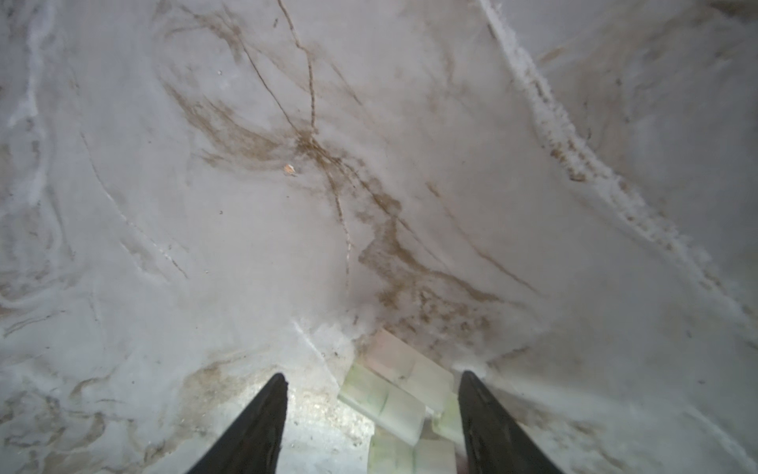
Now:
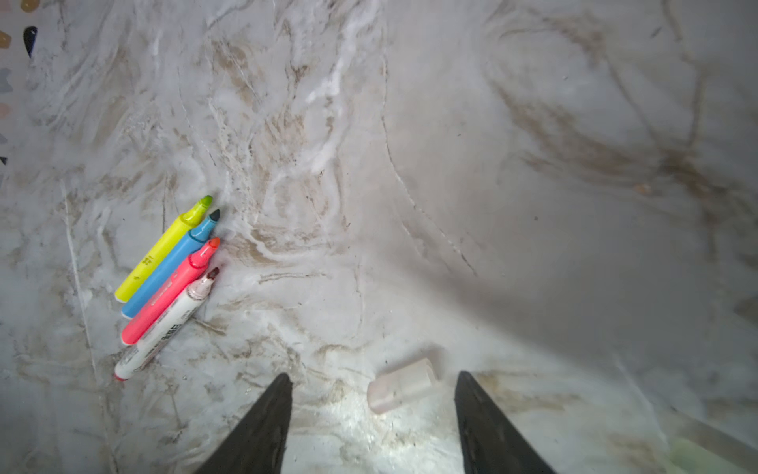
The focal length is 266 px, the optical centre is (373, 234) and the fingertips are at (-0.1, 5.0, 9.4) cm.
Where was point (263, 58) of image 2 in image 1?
out of view
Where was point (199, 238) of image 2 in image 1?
out of view
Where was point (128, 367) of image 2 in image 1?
out of view
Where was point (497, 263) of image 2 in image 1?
[200, 261]
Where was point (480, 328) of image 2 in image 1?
[199, 326]
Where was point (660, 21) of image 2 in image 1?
[277, 11]
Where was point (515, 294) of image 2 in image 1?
[218, 287]
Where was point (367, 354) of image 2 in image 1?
[116, 379]
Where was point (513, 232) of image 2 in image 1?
[207, 229]
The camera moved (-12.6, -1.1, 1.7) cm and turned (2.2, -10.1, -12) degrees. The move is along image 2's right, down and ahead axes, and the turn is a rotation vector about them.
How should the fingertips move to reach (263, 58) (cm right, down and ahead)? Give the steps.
Match in image 1: out of view, so can't triangulate
Depth by eye ~ 19.8 cm
Right of the camera ~ -8.2 cm
Down from the camera ~ -12.2 cm
Offset = (right, down, depth) - fingertips = (-8.2, -12.2, 19.8) - (-0.1, 5.0, 9.4) = (-8.1, -17.2, 10.4) cm
Would closing now pinch that exact spot? no
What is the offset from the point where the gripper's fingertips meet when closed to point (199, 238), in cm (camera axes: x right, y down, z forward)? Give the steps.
Match in image 1: out of view, so can't triangulate
Depth by eye ~ 19.6 cm
Right of the camera = (x - centre x) * depth / focal length = (199 - 373) * 19.6 / 266 = -12.8 cm
Down from the camera = (y - centre y) * depth / focal length = (238 - 234) * 19.6 / 266 = 0.3 cm
Offset = (right, down, depth) - fingertips = (-12.8, 0.3, 19.6) - (-0.1, 5.0, 9.4) = (-12.7, -4.7, 10.2) cm
Would closing now pinch that exact spot? no
